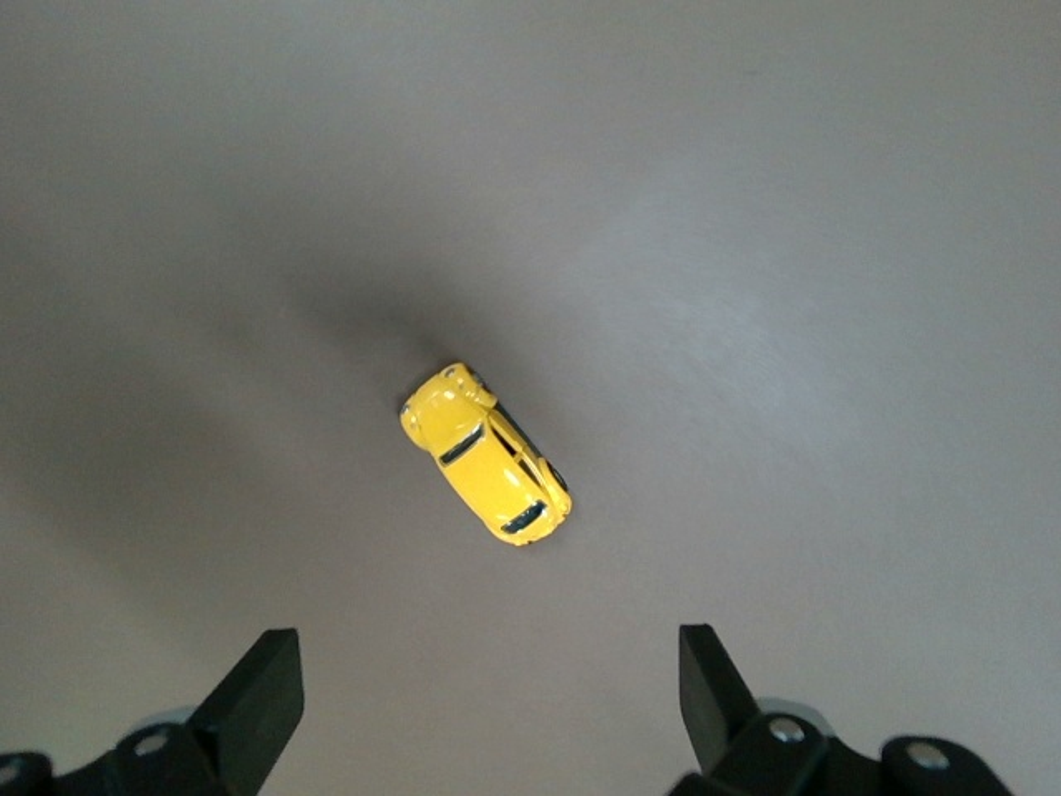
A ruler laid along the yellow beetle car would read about 0.10 m.
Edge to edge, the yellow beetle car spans 0.04 m.
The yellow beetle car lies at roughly 0.32 m from the camera.
